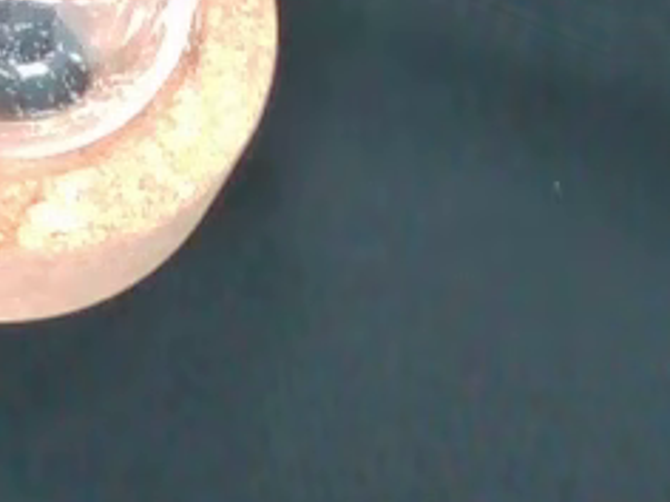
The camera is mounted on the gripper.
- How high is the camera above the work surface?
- It's 9.7 inches up.
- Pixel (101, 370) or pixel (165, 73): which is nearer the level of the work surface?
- Pixel (101, 370) is lower.
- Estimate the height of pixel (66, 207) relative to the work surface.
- Its height is 1.1 inches.
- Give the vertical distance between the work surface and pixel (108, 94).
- It's 1.2 inches up.
